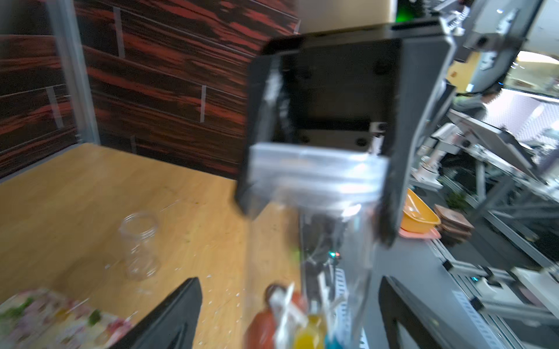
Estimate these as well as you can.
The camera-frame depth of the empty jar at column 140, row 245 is 328 mm.
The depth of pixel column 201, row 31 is 525 mm.
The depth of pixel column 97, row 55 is 542 mm.
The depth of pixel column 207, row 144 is 679 mm.
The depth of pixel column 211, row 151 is 693 mm.
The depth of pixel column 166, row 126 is 643 mm.
